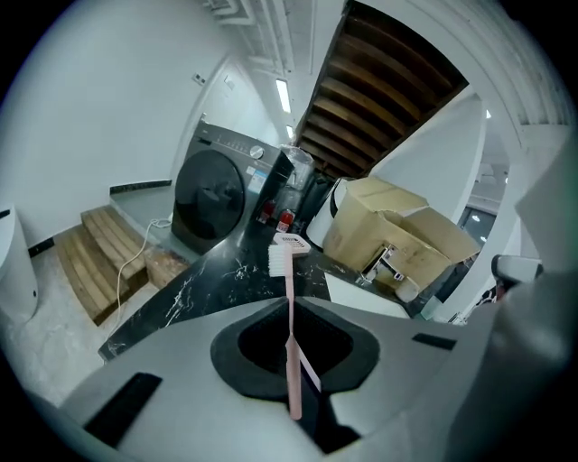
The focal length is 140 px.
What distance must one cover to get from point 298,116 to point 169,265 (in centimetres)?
394.8

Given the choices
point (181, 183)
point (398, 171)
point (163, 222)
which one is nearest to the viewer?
point (181, 183)

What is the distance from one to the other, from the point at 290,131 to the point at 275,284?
4696mm

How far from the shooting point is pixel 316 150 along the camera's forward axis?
2.105 meters

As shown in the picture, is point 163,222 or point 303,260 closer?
point 303,260

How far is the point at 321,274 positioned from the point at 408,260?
16.76 inches

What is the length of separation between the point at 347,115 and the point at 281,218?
1.568 m

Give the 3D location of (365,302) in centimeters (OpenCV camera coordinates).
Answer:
(23.5, 22.8, 36.7)

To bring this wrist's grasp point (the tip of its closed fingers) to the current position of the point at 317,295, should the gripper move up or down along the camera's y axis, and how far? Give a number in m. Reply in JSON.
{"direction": "down", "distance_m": 0.093}

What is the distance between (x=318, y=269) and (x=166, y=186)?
2.182 m

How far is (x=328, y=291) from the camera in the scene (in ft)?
1.042

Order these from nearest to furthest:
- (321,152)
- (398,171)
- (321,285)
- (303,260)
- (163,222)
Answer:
(321,285), (303,260), (163,222), (398,171), (321,152)

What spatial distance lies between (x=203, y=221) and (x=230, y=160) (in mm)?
379

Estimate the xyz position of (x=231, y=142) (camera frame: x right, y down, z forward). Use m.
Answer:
(-0.303, -0.457, 0.605)

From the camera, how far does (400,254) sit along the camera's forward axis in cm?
46.9

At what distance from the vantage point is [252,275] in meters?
0.247

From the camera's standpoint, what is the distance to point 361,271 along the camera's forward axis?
1.717ft

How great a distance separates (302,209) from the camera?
91.01 inches

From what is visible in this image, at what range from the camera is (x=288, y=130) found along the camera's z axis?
3.697 meters

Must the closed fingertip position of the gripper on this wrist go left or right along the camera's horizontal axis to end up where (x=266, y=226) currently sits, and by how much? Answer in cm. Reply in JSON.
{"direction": "left", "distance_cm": 9.1}

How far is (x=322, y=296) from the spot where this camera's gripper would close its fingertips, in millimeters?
217

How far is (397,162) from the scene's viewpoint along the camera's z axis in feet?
4.756

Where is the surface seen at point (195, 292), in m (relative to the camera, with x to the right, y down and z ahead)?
(-0.134, 0.089, 0.161)

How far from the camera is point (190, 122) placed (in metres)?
1.278

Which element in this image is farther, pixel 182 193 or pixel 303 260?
pixel 182 193

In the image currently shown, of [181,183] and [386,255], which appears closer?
[386,255]

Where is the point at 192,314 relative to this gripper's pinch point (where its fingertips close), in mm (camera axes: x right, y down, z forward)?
(-130, 53, 24)
